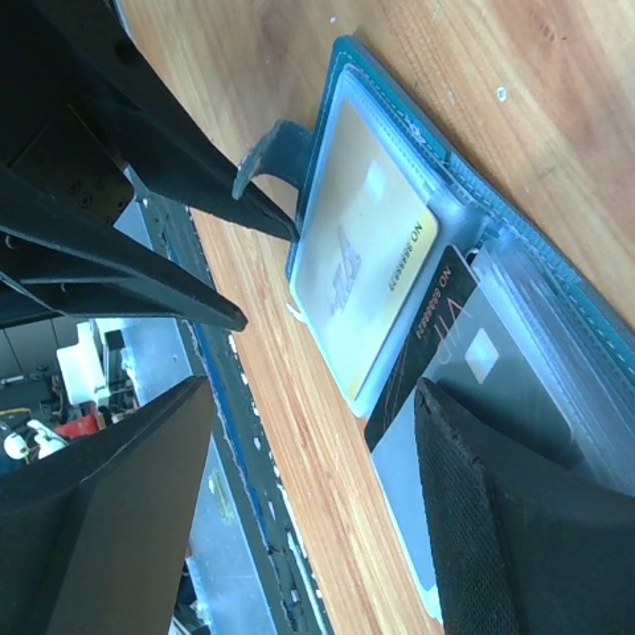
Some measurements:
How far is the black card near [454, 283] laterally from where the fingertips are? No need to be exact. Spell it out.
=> thirty-five millimetres right
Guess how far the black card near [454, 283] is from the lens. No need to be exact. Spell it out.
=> one hundred thirty-three millimetres
